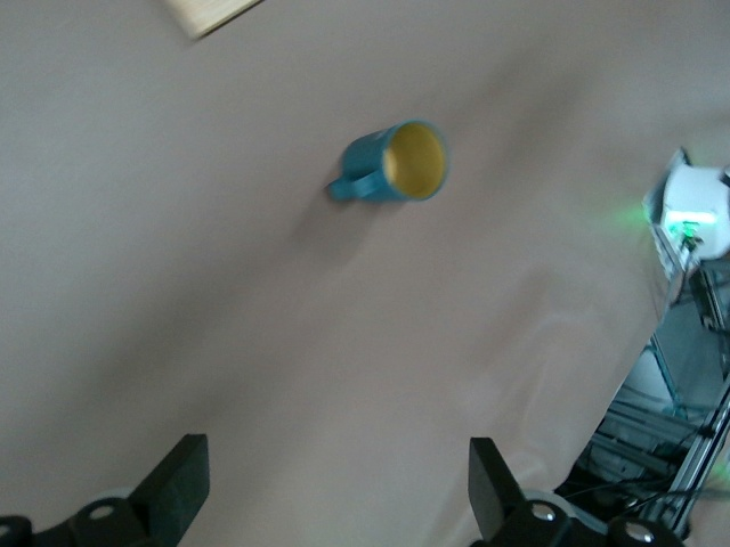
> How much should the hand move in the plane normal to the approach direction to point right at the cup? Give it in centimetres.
4.2 right, 16.3 up
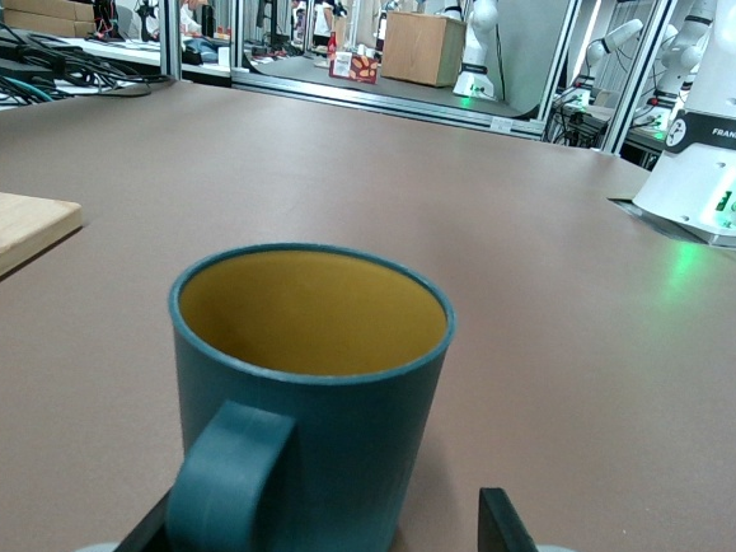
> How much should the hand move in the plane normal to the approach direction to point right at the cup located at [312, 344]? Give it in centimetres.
1.2 left, 4.7 up
